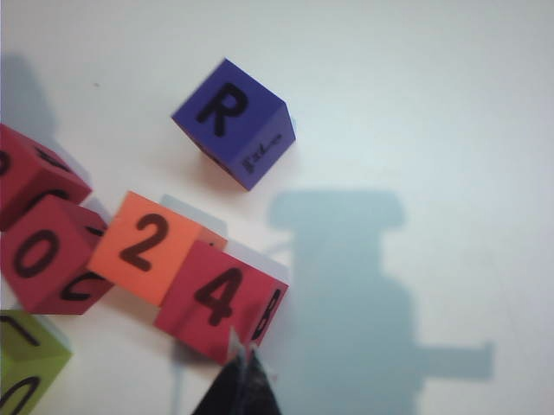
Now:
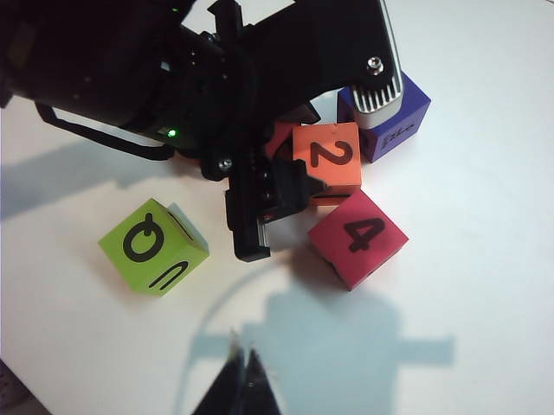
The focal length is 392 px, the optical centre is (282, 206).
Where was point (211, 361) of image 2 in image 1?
out of view
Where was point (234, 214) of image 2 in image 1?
moved
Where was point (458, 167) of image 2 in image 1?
[352, 172]
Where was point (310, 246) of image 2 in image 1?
hidden
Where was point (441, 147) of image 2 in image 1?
[328, 152]
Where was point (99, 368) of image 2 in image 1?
out of view
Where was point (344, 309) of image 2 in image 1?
hidden
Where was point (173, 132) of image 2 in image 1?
moved
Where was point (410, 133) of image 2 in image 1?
[286, 144]
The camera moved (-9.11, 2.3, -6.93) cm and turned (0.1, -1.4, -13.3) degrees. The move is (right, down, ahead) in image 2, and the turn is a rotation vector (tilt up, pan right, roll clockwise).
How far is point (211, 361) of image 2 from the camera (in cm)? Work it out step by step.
Same point in image 1: out of view, so can't triangulate
Depth by eye: about 31.1 cm
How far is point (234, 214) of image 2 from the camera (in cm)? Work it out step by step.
Same point in image 1: it moved, so can't triangulate
Depth by eye: about 20.9 cm
